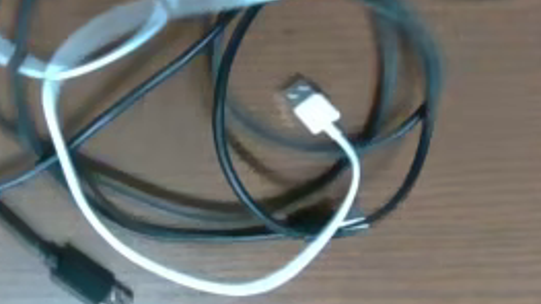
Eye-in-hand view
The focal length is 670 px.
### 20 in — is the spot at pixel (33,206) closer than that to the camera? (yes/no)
yes

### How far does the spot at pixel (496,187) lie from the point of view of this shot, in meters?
0.36 m

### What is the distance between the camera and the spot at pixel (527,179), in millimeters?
363 mm

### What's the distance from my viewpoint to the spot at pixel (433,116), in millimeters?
348 mm

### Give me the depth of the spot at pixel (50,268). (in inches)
12 in

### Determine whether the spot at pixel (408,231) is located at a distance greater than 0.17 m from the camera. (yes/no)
yes

